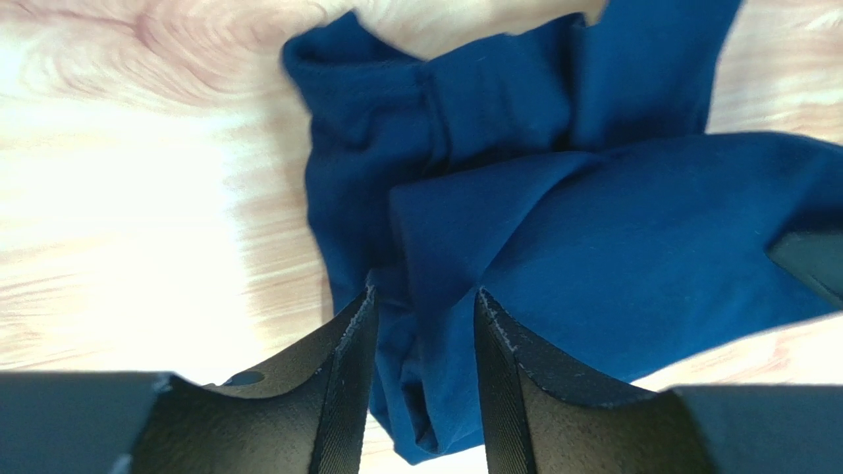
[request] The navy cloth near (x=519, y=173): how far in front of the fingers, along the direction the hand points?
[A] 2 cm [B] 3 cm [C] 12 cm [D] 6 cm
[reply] B
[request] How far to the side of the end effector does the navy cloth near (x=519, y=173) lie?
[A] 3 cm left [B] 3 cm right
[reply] B
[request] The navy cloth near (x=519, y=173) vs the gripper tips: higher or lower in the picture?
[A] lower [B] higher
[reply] B
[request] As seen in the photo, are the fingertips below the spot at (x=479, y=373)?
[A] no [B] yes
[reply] A
